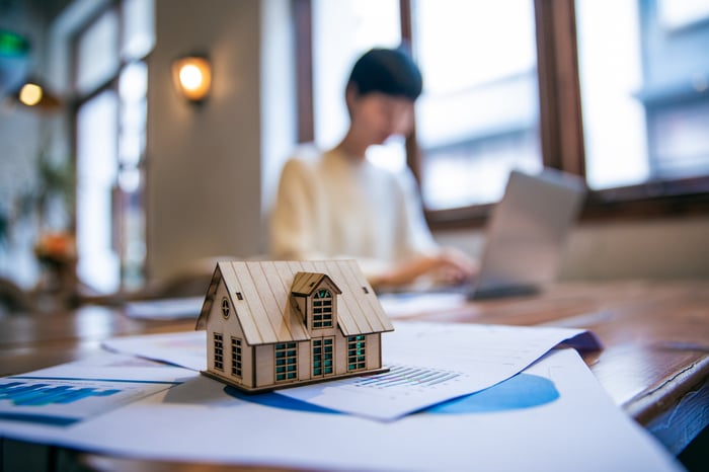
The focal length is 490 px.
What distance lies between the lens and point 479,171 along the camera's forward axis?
217cm

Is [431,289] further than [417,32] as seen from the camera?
No

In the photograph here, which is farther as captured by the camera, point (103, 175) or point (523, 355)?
point (103, 175)

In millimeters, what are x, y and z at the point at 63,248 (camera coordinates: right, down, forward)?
(-2266, 99, 3820)

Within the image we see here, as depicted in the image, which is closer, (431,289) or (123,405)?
(123,405)

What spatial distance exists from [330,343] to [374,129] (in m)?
1.43

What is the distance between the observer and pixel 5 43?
152 inches

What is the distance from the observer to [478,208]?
212 cm

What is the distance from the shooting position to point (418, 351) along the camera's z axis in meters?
0.43

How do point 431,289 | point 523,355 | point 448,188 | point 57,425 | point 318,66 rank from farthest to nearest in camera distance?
point 318,66
point 448,188
point 431,289
point 523,355
point 57,425

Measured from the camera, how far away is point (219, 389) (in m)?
0.31

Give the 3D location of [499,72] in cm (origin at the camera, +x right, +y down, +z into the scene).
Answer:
(62, -70, 210)

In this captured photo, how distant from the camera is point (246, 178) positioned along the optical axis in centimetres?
288

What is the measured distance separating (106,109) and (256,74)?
256 centimetres

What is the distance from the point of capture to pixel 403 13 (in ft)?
8.02

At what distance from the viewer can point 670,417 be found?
29 centimetres

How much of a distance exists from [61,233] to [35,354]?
407 cm

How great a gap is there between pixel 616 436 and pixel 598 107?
1.87 m

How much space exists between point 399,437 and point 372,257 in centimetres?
163

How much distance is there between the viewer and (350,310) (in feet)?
1.15

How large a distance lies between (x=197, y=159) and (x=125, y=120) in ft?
4.90

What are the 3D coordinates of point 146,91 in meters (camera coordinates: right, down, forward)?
(-1.59, -1.10, 3.75)

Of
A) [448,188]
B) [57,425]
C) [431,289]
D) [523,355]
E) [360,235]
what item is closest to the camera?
[57,425]
